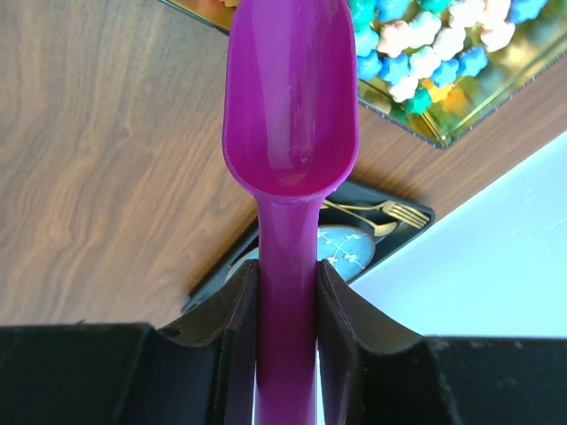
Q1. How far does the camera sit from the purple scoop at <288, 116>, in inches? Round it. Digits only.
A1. 5

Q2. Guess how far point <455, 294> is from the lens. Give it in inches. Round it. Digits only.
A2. 20

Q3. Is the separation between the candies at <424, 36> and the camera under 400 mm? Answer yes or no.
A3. Yes

